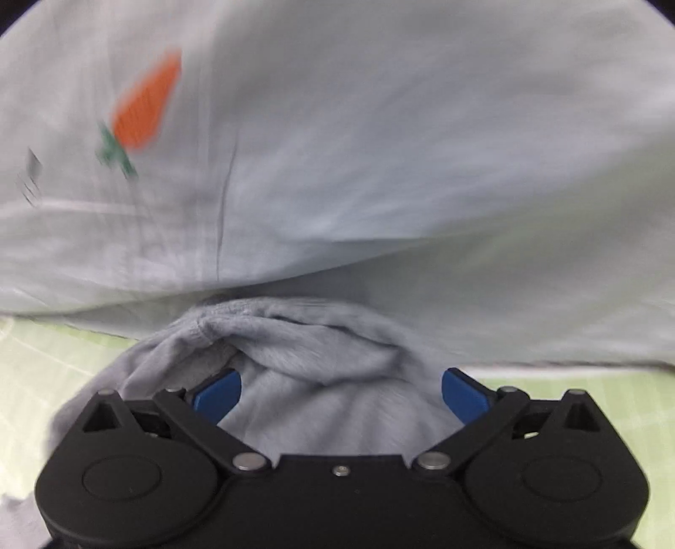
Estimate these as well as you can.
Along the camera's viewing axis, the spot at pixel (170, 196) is 16.2 centimeters out.
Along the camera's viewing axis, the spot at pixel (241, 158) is 14.4 centimeters out.
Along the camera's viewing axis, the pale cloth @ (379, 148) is 13.3 centimeters out.
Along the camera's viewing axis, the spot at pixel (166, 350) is 14.6 centimeters out.
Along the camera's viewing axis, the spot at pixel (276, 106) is 12.5 centimeters out.
